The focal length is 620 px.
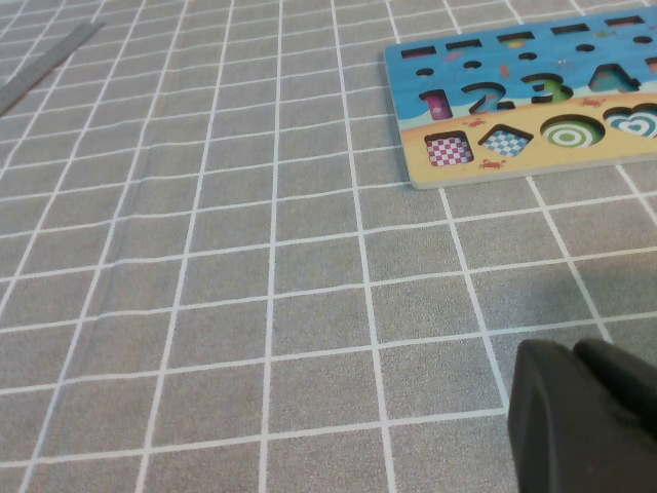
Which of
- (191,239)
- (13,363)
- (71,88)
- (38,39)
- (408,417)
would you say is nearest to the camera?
(408,417)

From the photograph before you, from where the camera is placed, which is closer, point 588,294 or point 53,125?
point 588,294

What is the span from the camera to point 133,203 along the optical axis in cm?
37.4

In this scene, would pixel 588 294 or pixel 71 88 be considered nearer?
pixel 588 294

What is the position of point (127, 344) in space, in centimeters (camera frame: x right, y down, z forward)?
(-9.4, 4.3, 29.0)

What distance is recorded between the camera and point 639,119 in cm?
35.0

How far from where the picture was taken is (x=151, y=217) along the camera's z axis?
1.185ft

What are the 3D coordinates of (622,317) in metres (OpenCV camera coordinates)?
(0.121, 0.027, 0.261)

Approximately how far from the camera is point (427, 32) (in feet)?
1.572

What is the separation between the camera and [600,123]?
351mm

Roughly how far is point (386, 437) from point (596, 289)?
115 mm

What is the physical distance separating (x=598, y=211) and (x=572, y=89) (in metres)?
0.105

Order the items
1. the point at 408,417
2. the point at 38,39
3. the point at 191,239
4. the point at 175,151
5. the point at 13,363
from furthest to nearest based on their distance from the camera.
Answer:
the point at 38,39 → the point at 175,151 → the point at 191,239 → the point at 13,363 → the point at 408,417

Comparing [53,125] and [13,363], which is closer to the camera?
[13,363]

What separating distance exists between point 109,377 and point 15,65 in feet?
1.346

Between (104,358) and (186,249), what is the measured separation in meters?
0.075

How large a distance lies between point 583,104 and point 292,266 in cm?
19.7

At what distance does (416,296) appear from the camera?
28.6cm

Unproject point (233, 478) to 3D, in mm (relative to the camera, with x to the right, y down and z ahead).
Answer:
(-36, 84, 234)

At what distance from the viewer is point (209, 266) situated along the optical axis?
1.056ft

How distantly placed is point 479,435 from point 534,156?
0.171 metres

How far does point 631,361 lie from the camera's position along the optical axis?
0.334ft

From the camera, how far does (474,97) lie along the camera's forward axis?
39.2 centimetres
